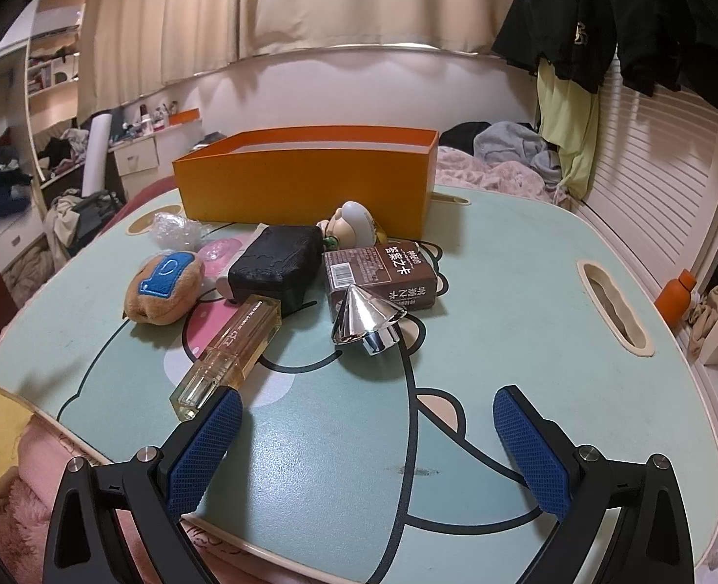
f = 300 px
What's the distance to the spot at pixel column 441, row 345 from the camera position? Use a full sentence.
The camera sees the spot at pixel column 441, row 345 at a depth of 5.5 inches.
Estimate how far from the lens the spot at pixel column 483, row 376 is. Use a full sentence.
Judging by eye, the spot at pixel column 483, row 376 is 4.9 inches from the camera.
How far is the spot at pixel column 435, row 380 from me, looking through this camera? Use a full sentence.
The camera sees the spot at pixel column 435, row 380 at a depth of 4.9 inches.
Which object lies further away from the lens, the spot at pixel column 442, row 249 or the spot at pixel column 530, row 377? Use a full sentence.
Of the pair the spot at pixel column 442, row 249 and the spot at pixel column 530, row 377, the one farther out is the spot at pixel column 442, row 249.
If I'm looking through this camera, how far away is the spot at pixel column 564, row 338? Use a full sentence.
The spot at pixel column 564, row 338 is at a depth of 5.5 inches.
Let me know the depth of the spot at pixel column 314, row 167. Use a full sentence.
The depth of the spot at pixel column 314, row 167 is 8.0 inches.
